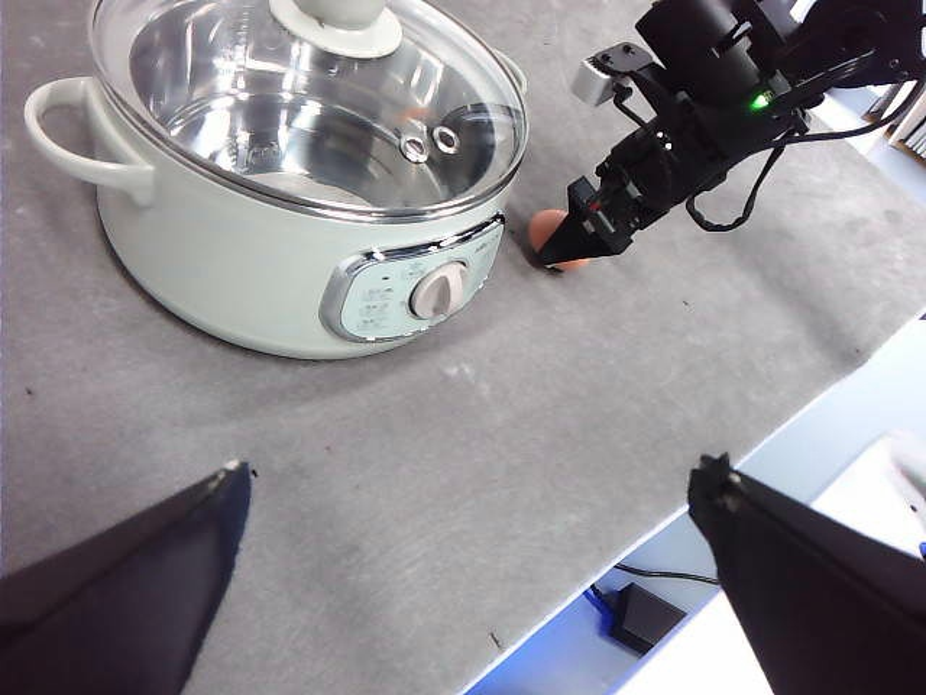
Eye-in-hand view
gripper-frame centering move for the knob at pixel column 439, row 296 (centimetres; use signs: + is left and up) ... (1.9, -2.9)
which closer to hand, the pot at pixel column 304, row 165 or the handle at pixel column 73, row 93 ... handle
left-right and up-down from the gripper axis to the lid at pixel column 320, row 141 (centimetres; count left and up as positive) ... (11.0, 4.6)
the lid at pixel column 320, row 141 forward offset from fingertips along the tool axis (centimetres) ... 37.9
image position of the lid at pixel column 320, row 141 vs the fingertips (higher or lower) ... higher
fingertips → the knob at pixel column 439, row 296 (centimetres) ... 24.1
